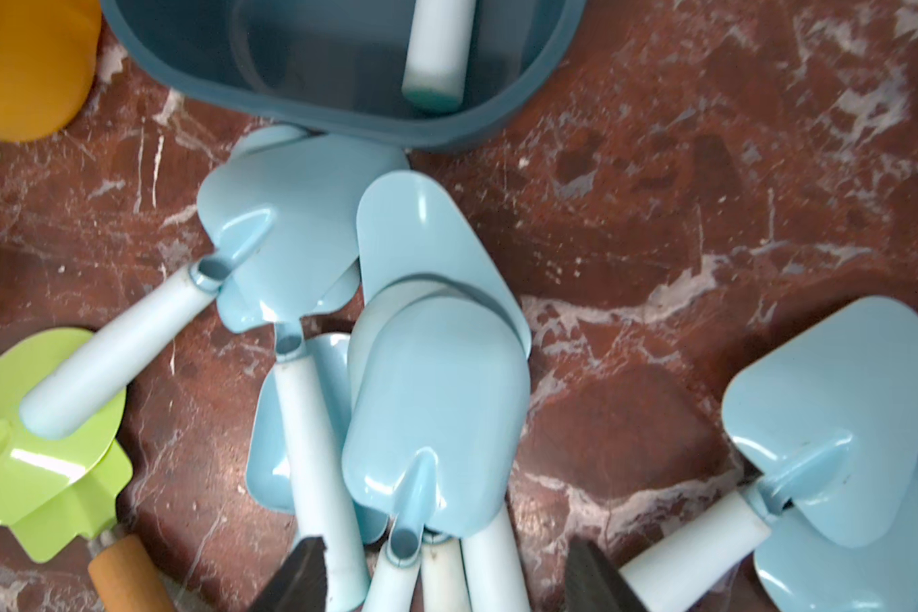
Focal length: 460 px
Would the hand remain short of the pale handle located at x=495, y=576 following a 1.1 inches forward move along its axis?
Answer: Yes.
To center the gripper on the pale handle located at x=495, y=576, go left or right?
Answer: right
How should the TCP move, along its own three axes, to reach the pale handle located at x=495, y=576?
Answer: Right by 0.8 inches, down by 3.7 inches, forward by 2.3 inches.
